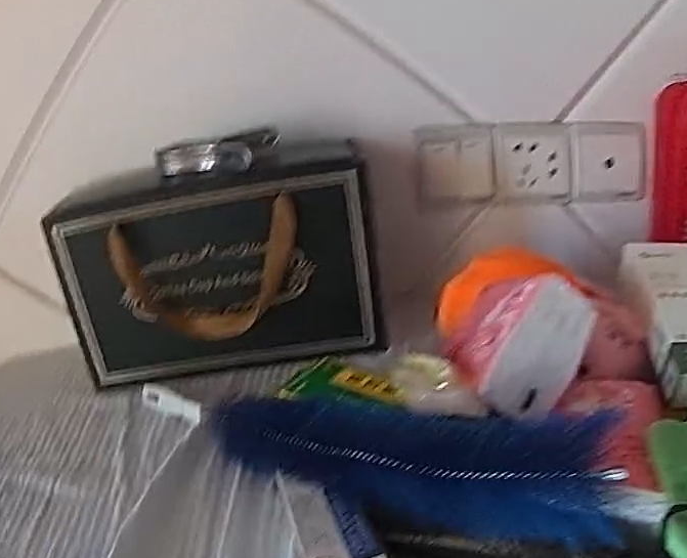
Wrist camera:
- Which object, pixel (46, 551) or pixel (256, 61), has more distance to the camera?
A. pixel (46, 551)
B. pixel (256, 61)
- B.
- Work out how far pixel (152, 99) is from the camera's viewpoint.
A. 15.1 in
B. 32.3 in
C. 22.1 in
D. 47.3 in
- C.
- What depth does the camera see pixel (396, 402) at?
A. 23.2 in
B. 14.1 in
- B.
- Is it pixel (580, 557) or pixel (660, 133) that's farther from the camera?
A. pixel (660, 133)
B. pixel (580, 557)
- A.
- What's the depth of pixel (302, 153) in this frame?
A. 41.9 in
B. 20.9 in
C. 84.1 in
- B.
- Straight-line distance, pixel (580, 557) to pixel (152, 99)?
A. 20.2 in
B. 12.5 in
- A.
